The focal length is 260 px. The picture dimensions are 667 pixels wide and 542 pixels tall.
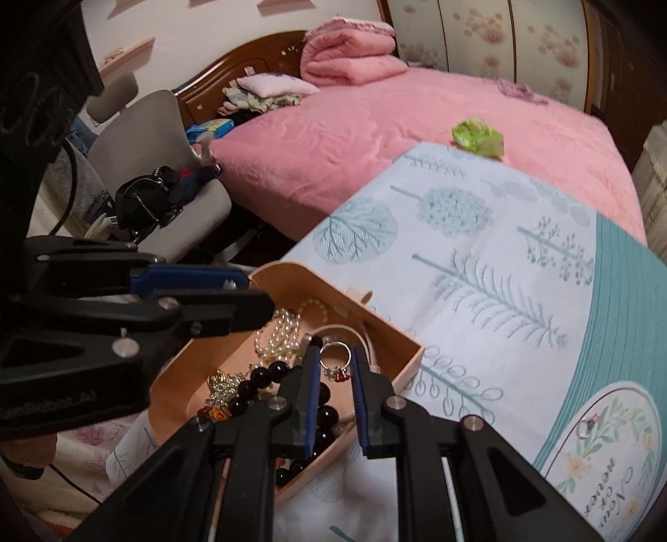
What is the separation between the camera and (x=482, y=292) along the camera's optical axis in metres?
0.188

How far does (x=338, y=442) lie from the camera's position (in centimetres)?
11.3

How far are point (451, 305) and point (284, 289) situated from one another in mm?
137

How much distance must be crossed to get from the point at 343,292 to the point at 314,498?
145 millimetres

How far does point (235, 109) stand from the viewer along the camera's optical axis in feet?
3.662

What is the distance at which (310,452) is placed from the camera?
67 millimetres

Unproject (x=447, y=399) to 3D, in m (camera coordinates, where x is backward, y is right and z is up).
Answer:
(-0.151, 0.077, -0.077)

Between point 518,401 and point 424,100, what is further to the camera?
point 424,100

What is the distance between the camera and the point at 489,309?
7.03 inches

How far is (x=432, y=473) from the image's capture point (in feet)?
0.158

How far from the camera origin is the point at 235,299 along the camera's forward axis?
94 mm

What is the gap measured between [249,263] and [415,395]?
1.154m

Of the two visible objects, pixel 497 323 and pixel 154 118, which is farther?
pixel 154 118

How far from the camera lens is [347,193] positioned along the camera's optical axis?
0.557 metres

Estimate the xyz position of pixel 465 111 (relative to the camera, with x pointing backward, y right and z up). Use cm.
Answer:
(-71.0, 50.1, 67.6)

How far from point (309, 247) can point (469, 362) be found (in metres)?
0.186

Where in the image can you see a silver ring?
(334,362)

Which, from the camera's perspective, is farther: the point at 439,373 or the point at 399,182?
the point at 399,182
